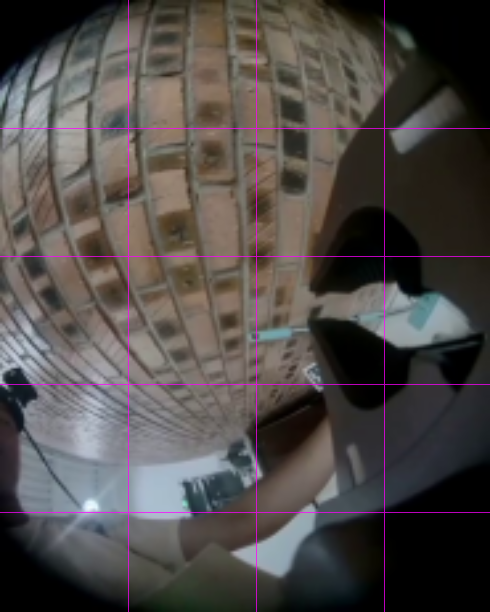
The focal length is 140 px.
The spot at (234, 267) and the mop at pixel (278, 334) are 228 mm apart.
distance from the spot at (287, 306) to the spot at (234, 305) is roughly 131 mm
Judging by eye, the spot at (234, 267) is 226 mm from the camera.
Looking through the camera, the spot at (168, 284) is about 203 mm away.
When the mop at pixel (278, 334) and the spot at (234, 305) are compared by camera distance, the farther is the mop at pixel (278, 334).
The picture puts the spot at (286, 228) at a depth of 216 mm.
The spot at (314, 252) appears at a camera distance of 263 mm.
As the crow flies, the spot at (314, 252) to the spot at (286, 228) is 90 mm.
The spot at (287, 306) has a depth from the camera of 324 mm.
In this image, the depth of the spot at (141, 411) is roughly 393 mm.
